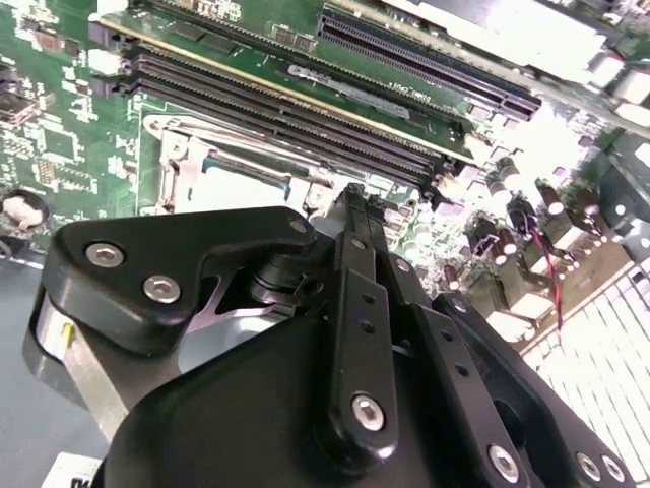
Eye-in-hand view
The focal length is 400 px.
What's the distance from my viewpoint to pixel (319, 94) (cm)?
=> 14.0 centimeters
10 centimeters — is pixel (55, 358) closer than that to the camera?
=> Yes
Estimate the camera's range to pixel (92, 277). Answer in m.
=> 0.067 meters
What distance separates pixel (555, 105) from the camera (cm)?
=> 16.1 centimeters
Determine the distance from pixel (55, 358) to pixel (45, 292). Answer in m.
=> 0.014 meters
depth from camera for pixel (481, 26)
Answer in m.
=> 0.084 meters
